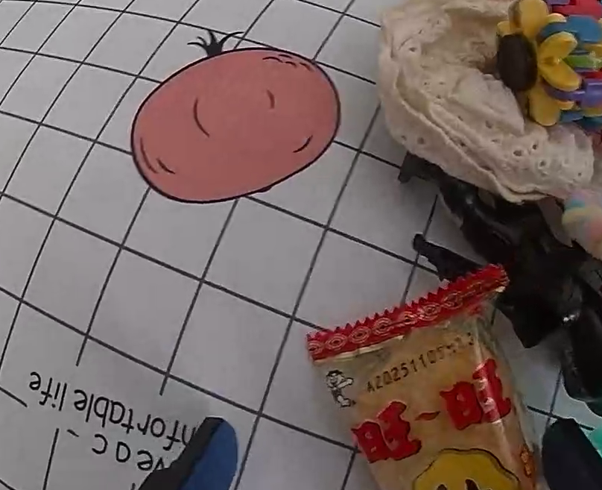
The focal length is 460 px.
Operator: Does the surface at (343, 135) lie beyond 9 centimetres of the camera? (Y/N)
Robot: Y
